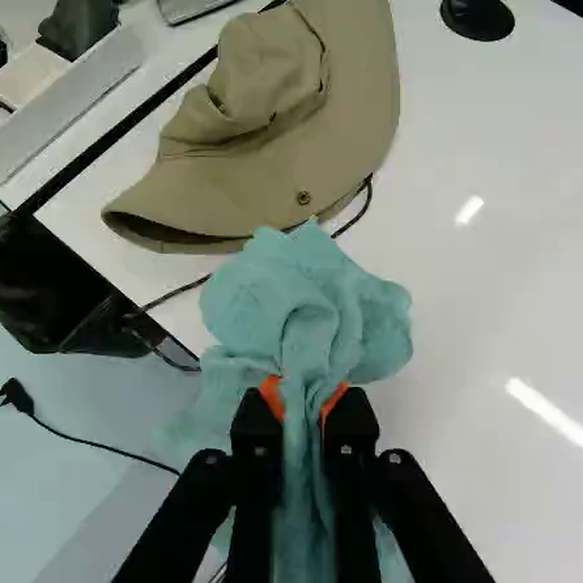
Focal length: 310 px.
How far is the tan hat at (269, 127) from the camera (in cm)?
24.4
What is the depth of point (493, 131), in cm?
31.0
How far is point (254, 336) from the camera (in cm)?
15.9
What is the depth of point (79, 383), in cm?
101.0
